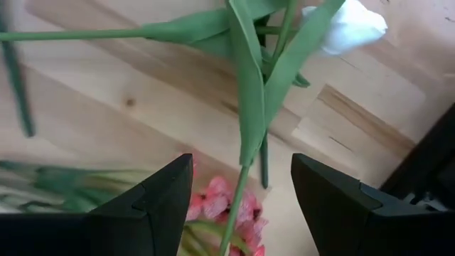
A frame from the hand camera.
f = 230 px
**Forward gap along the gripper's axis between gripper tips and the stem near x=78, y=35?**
5 cm

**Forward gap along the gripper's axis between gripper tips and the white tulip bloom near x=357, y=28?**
4 cm

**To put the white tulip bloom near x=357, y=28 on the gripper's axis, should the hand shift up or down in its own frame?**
up

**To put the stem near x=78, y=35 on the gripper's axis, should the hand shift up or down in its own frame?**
up

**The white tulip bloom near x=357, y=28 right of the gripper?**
yes

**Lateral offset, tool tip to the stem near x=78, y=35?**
left by 10 cm

